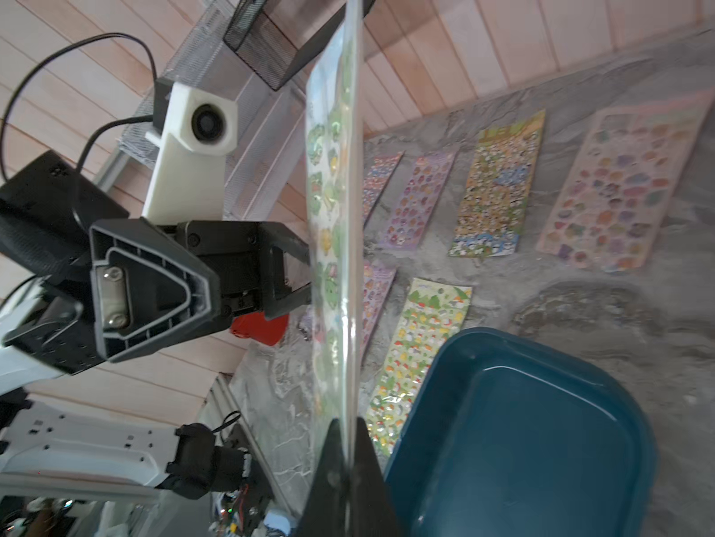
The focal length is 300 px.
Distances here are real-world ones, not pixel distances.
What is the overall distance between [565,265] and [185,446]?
56.9 cm

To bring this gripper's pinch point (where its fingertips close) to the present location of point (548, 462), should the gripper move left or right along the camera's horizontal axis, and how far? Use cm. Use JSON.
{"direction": "right", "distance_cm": 16.9}

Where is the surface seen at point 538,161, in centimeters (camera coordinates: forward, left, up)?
(40.9, -24.4, 13.4)

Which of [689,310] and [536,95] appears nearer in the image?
[689,310]

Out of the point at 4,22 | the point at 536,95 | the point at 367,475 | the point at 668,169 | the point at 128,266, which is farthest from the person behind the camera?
the point at 4,22

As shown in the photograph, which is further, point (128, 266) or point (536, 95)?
point (536, 95)

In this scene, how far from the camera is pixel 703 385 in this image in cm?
23.1

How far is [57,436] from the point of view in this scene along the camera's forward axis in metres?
0.36

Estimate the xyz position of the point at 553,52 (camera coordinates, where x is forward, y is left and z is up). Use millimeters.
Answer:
(469, -303, 313)

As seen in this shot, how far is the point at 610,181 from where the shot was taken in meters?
0.33

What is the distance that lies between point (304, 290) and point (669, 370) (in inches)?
11.57

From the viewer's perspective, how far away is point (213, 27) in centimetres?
62.8

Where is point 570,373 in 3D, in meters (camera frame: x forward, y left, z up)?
(0.258, -0.179, -0.082)

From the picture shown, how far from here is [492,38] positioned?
19.77 inches

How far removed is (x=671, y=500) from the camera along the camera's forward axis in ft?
0.72

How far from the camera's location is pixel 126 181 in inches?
24.94

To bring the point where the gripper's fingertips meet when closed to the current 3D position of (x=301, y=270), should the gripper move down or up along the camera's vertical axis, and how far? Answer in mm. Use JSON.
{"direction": "up", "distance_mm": 48}

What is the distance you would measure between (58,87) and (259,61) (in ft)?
1.27

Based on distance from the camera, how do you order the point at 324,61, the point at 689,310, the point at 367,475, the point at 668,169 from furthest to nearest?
the point at 668,169 → the point at 689,310 → the point at 324,61 → the point at 367,475

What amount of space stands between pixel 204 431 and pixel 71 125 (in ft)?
2.03

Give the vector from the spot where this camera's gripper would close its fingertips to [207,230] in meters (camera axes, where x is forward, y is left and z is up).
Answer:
(0.090, 0.093, 0.072)

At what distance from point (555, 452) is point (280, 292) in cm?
27.1

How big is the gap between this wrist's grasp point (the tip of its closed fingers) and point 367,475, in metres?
0.03

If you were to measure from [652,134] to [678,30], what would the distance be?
0.456ft

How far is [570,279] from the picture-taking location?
322mm

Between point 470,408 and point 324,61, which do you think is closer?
point 324,61

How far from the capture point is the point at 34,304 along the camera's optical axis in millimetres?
229
